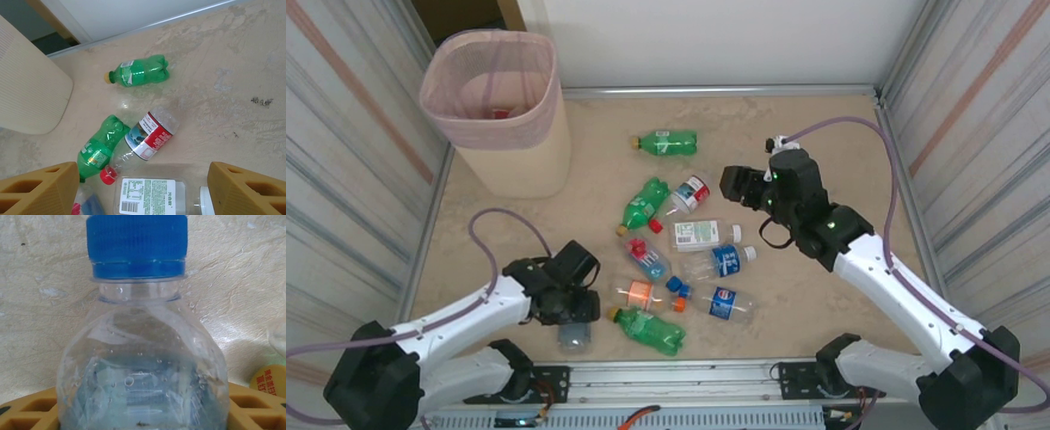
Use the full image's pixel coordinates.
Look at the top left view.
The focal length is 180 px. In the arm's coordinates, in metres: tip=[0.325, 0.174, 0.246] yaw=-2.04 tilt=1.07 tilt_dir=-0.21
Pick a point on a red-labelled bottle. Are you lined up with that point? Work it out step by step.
Red-labelled bottle: pixel (149, 134)
Spot straight below the gripper: (202, 196)
Gap right in the image ~ -0.065 m
Gap up in the image ~ 0.091 m
Image right, in the arm's axes = (cos(yaw), sin(yaw)) = (cos(-2.04), sin(-2.04)) = (-0.452, -0.892)
Image up, in the arm's axes = (-sin(yaw), cos(yaw)) = (0.892, -0.452)
Move = gap right * image right + gap up * image up = -0.065 * (-0.452, -0.892) + 0.091 * (0.892, -0.452) = (0.111, 0.017) m
Target = tip + move = (0.325, 0.174) + (0.111, 0.017) = (0.436, 0.191) m
Length of the move = sqrt(0.111**2 + 0.017**2) = 0.112 m
Lined up (within 0.02 m)? 0.112 >= 0.02, so no
